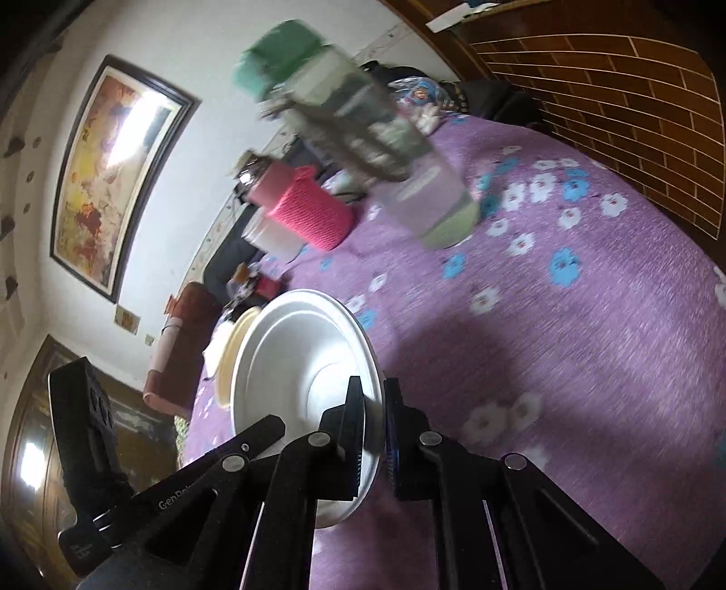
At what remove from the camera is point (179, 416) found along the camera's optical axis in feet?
4.254

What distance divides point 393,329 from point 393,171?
0.402ft

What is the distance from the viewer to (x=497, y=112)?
72.2 cm

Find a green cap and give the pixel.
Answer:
(281, 56)

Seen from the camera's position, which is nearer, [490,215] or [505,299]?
[505,299]

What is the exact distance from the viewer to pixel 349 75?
0.128m

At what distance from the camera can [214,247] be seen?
172.6cm

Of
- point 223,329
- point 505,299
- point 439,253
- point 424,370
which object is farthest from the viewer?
point 223,329

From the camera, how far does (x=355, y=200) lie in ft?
1.348

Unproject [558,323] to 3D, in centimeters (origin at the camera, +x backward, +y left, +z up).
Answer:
(-13.1, -10.5, -0.6)

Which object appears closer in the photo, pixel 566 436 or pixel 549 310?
pixel 566 436

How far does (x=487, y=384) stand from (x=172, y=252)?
7.257 ft

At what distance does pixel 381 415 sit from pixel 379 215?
0.277 meters

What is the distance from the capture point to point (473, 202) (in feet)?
0.693

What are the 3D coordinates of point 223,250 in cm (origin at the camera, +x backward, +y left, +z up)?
(-156.7, 92.8, 39.1)

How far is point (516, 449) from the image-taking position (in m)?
0.118

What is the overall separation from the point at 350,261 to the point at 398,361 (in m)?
0.163

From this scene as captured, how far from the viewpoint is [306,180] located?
327mm
